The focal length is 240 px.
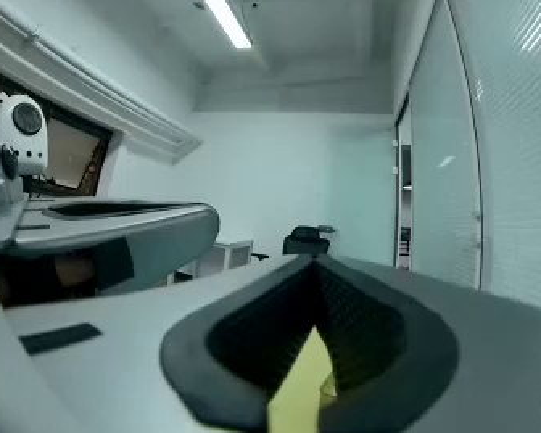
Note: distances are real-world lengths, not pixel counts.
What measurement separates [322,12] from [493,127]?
2.394 metres

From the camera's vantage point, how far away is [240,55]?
9.202 feet

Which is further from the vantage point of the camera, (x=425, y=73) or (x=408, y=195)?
(x=408, y=195)

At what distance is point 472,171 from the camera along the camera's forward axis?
0.693 metres

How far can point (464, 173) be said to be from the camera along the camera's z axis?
30.03 inches

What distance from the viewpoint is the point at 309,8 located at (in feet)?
6.266

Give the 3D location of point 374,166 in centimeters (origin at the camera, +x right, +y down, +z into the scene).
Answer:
(124.1, -55.3, 269.1)

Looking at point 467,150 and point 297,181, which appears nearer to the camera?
point 467,150

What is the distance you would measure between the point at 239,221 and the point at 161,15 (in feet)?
9.059

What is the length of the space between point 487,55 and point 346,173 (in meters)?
2.338

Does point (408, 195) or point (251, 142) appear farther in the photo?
point (251, 142)

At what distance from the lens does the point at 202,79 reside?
3.451 meters

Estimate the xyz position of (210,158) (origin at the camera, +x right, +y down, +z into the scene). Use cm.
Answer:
(-87.5, -78.6, 340.2)

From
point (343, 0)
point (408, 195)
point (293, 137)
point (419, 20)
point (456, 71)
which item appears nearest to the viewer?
point (456, 71)

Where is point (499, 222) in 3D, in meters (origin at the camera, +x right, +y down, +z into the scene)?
(0.665, 0.074, 0.548)

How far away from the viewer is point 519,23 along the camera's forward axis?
0.893ft

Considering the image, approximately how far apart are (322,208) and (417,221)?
1.384 meters

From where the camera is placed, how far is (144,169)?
3.070 metres

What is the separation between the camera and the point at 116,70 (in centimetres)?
222.5

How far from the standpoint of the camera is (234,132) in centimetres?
332.1

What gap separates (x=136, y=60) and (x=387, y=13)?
3009 millimetres

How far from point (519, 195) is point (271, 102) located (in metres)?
3.252

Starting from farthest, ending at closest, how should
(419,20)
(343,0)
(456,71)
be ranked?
(343,0)
(419,20)
(456,71)
